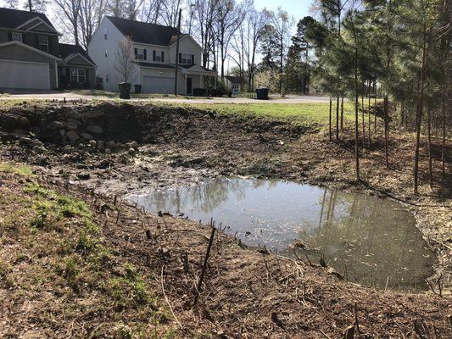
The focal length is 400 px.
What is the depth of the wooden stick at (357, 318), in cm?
400.8
